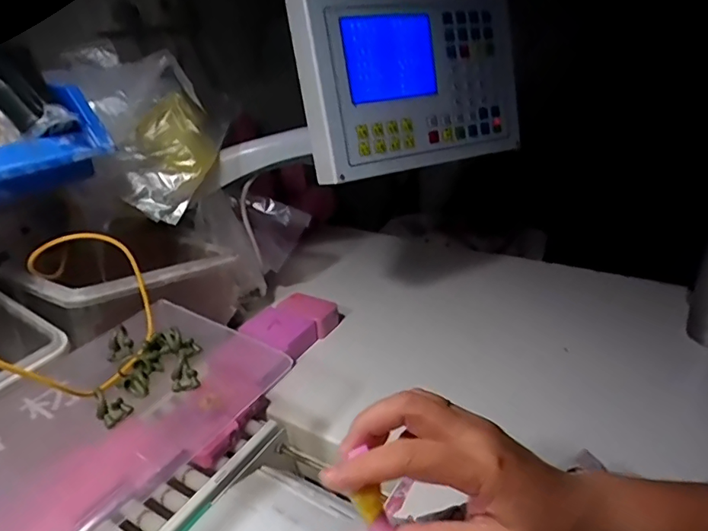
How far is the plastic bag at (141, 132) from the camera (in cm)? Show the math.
Edge pixels: (44, 73), (194, 194)
Actual span ≈ 20.1 cm
Span in the image = √((194 - 44)² + (194 - 73)²) = 193 px
Focal length ≈ 500 px
Depth = focal length × actual span / span in the image = 500 × 20.1 / 193 = 52.1 cm
